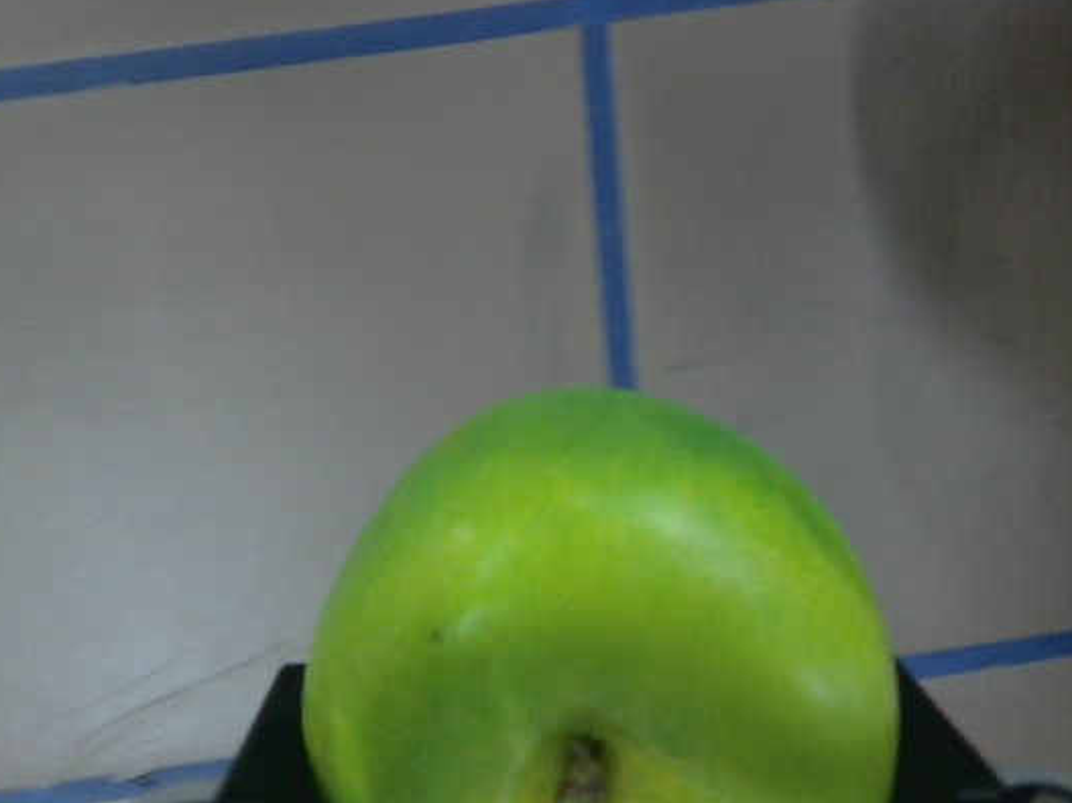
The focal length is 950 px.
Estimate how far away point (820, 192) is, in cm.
31.3
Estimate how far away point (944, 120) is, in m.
0.312
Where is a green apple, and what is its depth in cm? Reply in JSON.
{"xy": [597, 625], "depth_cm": 12.2}
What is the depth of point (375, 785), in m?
0.126
